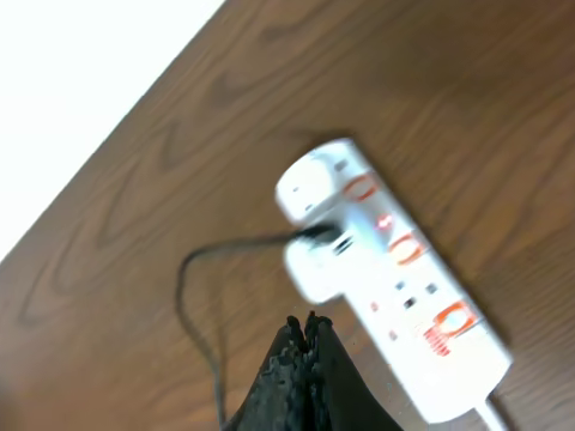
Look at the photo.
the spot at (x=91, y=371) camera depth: 0.45 meters.
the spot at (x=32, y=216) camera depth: 0.53 meters.
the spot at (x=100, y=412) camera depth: 0.44 meters.
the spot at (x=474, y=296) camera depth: 0.26 meters.
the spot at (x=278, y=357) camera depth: 0.08 meters.
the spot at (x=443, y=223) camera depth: 0.27 meters.
